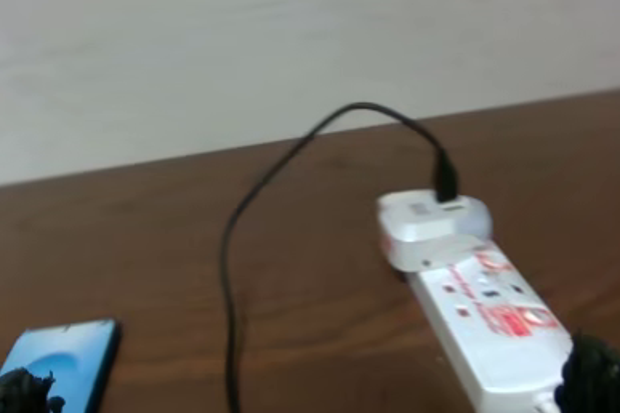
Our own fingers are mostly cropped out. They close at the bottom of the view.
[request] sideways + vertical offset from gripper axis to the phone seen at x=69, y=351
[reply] 5.7 inches left; 6.2 inches down
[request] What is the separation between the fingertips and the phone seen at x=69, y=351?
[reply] 11.6 inches
